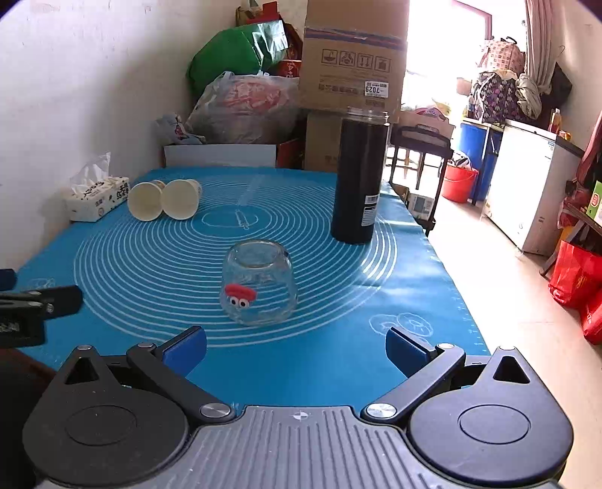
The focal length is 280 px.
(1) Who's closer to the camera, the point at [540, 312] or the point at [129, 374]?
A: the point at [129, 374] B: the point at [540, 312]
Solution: A
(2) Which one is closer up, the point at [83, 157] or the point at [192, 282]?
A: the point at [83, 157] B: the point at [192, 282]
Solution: B
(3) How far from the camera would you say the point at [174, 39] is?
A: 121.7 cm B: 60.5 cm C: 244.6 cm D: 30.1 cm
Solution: B
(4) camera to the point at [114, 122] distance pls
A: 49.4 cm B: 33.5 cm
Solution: A
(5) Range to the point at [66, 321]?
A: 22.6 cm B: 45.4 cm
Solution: A
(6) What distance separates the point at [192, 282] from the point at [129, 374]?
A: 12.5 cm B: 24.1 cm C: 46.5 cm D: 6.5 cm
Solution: B
